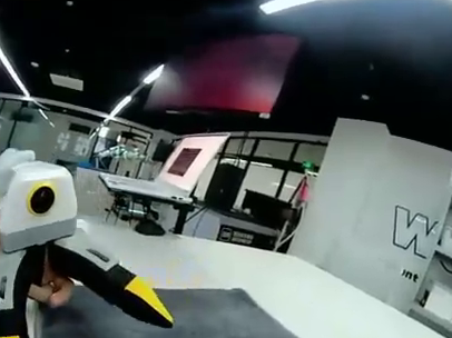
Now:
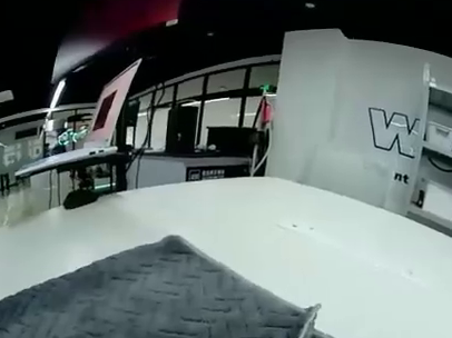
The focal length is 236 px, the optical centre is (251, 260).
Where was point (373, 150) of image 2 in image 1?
[391, 247]
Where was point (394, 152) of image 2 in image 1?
[410, 251]
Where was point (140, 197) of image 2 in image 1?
[200, 246]
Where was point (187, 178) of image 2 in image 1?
[219, 234]
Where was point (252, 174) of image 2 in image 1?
[277, 247]
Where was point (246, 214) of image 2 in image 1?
[280, 285]
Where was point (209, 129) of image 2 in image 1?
[247, 192]
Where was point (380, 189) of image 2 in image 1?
[389, 284]
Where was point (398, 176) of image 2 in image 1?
[408, 274]
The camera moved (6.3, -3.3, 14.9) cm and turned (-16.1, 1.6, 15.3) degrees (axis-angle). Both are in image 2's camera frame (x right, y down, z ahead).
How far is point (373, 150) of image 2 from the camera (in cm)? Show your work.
Match in image 1: (391, 247)
Lens distortion: too large to triangulate
Depth by eye ≈ 207.5 cm
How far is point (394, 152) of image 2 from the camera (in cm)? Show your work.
Match in image 1: (410, 251)
Lens distortion: too large to triangulate
Depth by eye ≈ 194.8 cm
